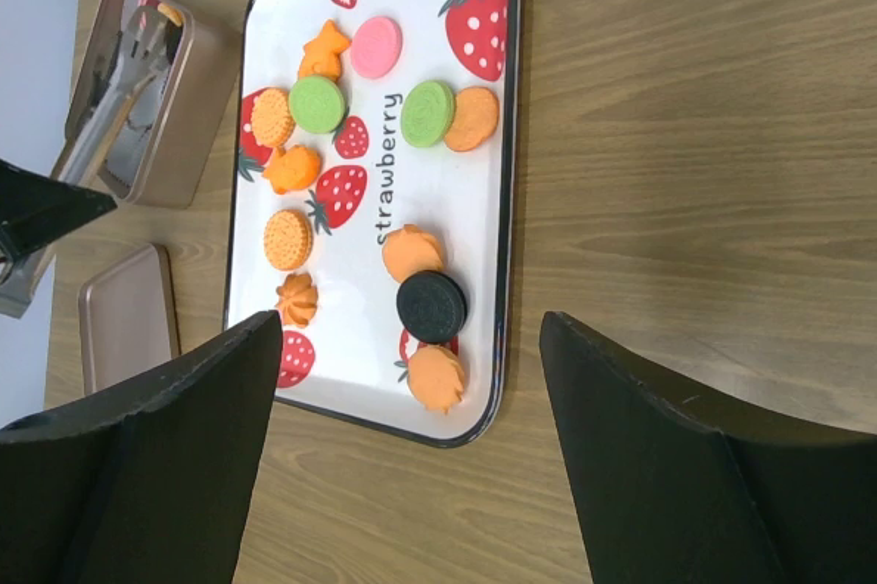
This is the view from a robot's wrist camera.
In the wrist camera image, does the black cookie @ 429,300 need to be moved right or left to be at the orange cookie @ 289,236? Format: JSON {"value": "left"}
The direction from the green cookie @ 319,105 to the orange cookie @ 289,236 in the image: down or up? Format: JSON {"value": "down"}
To land on the black cookie @ 429,300, should the green cookie @ 319,105 move up or down on screen? Format: JSON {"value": "down"}
Quick one: left or right to back the gripper off from the green cookie @ 319,105? Format: JSON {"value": "right"}
